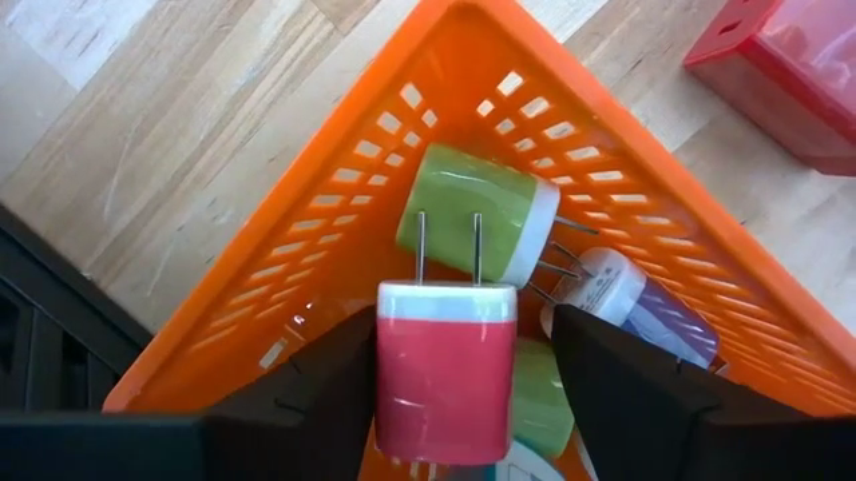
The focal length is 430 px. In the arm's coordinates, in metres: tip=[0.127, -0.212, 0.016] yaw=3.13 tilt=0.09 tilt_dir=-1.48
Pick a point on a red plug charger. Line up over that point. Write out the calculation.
Red plug charger: at (444, 374)
Going straight down, the gripper lands at: (472, 320)
Error right in the picture ≈ -0.007 m
Error up in the picture ≈ 0.001 m
Picture right, in the arm's axes = (cos(yaw), sin(yaw)) = (cos(3.13), sin(3.13)) = (-1.000, 0.012)
Picture up, in the arm's axes = (-sin(yaw), cos(yaw)) = (-0.012, -1.000)
Move = error right × picture right + error up × picture up = -0.007 × (-1.000, 0.012) + 0.001 × (-0.012, -1.000) = (0.007, -0.001) m
New position = tip + move = (0.127, -0.212) + (0.007, -0.001) = (0.134, -0.213) m
Length of the move = √(0.007² + (-0.001)²) = 0.007 m
Already lined up (within 0.02 m)? 0.007 < 0.02, so yes
